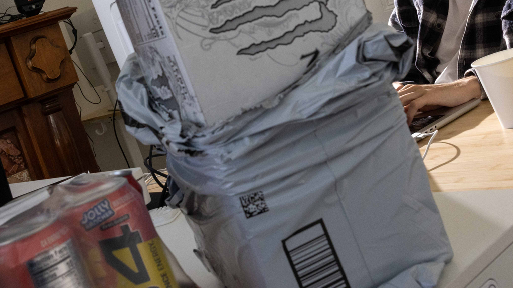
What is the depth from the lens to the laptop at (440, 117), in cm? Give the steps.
Opposite edges: (414, 138), (479, 98)
Actual size across the line of sight: about 14.4 cm
Apparent size = sqrt((479 - 414)^2 + (138 - 98)^2) = 76 px
Focal length: about 640 px
Distance = focal length * actual size / apparent size = 640 * 14.4 / 76 = 121.3 cm
